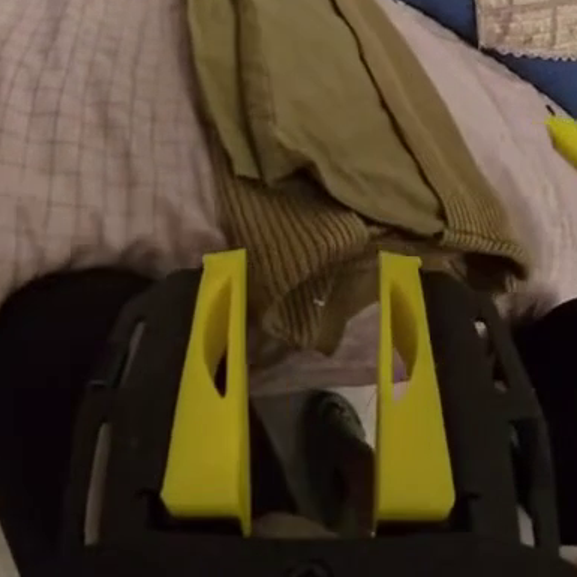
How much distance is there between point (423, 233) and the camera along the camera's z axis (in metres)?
0.348

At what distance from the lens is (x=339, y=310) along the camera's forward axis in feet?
1.177

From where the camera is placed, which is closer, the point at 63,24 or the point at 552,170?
the point at 63,24

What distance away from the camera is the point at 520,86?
100.3 cm

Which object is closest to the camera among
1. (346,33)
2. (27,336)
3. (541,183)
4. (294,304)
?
(27,336)

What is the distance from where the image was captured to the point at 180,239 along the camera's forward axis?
315 millimetres

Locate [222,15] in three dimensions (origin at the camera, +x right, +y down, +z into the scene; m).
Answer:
(-0.066, -0.255, 0.344)

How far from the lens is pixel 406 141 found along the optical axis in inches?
15.29

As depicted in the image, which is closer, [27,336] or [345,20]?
[27,336]

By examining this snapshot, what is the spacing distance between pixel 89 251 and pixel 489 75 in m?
1.021

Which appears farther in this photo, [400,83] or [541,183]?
[541,183]

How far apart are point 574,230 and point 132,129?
2.664ft

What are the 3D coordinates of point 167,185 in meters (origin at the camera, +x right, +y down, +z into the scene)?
(-0.093, -0.077, 0.307)

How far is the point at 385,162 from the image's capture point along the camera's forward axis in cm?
36.0

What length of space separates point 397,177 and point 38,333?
31.2cm

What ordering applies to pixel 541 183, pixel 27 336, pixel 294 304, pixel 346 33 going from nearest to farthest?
pixel 27 336, pixel 294 304, pixel 346 33, pixel 541 183

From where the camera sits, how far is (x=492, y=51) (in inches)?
38.39

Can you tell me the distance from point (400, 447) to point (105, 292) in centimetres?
26.9

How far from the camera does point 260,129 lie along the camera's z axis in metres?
0.299

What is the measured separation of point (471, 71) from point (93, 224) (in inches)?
35.37

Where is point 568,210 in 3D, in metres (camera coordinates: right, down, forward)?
(0.579, -0.155, 0.743)

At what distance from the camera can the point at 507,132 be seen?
2.519 ft

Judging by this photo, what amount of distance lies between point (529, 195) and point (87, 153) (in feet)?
2.338
